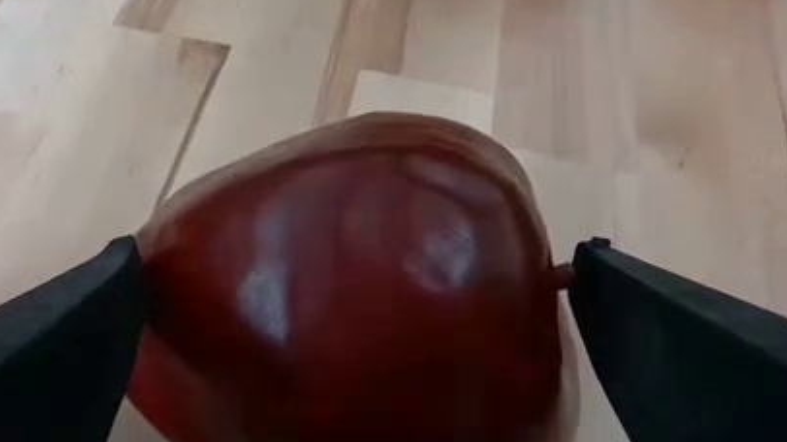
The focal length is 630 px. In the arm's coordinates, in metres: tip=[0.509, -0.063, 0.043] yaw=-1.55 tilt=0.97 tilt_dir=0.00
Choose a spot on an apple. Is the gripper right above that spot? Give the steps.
Apple: at (355, 315)
Where the gripper would land: (361, 270)
Gap right in the picture ≈ -0.003 m
Gap up in the picture ≈ -0.014 m
Picture right, in the arm's axes = (cos(yaw), sin(yaw)) = (cos(-1.55), sin(-1.55)) = (0.021, -1.000)
Picture up, in the arm's axes = (-sin(yaw), cos(yaw)) = (1.000, 0.021)
Move = gap right × picture right + gap up × picture up = -0.003 × (0.021, -1.000) + (-0.014) × (1.000, 0.021) = (-0.014, 0.003) m
New position = tip + move = (0.509, -0.063) + (-0.014, 0.003) = (0.495, -0.060) m
Length of the move = √((-0.014)² + 0.003²) = 0.014 m
Lined up (within 0.02 m)? 0.014 < 0.02, so yes
